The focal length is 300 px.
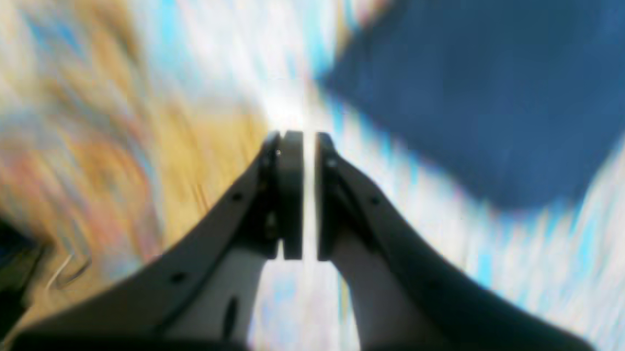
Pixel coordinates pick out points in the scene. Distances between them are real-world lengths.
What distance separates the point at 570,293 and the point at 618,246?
4.8cm

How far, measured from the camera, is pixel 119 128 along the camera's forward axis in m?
0.148

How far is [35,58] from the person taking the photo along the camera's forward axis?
0.450 feet

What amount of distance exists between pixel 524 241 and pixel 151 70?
24.7cm

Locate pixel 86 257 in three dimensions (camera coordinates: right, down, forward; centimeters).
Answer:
(-11.8, 4.3, 15.2)

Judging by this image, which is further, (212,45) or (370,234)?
(212,45)

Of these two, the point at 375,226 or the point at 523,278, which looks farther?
the point at 523,278

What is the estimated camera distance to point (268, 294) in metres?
0.173

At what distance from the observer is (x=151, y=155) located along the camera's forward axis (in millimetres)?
152

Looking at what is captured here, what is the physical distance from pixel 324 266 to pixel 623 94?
0.226 m

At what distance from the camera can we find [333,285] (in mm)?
181

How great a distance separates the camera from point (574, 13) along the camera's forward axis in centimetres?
18.6

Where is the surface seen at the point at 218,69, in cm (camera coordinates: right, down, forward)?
(-4.9, -5.5, 15.4)

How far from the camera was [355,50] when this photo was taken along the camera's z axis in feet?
0.543

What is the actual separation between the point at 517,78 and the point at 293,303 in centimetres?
19.2

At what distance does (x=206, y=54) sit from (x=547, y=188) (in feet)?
0.740

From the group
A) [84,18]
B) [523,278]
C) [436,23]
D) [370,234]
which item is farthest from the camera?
[523,278]

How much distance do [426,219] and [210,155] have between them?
13.3 centimetres

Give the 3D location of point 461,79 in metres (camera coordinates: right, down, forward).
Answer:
(0.088, -0.057, 0.179)

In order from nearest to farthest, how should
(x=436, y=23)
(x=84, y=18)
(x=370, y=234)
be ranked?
(x=370, y=234)
(x=84, y=18)
(x=436, y=23)

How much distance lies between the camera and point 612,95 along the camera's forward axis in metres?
0.199

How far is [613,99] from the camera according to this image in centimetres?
20.0
